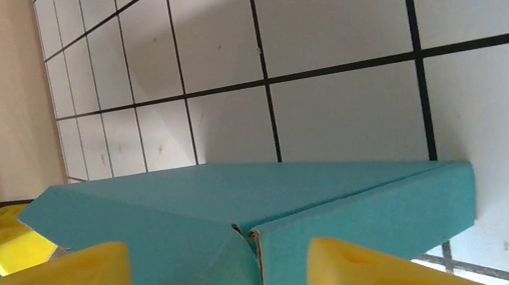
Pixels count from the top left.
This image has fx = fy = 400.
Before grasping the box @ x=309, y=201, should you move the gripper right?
Yes.

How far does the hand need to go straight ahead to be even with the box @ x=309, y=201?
In the pointing direction, the distance still to close between the jaws and the box @ x=309, y=201 is 1.4 in.

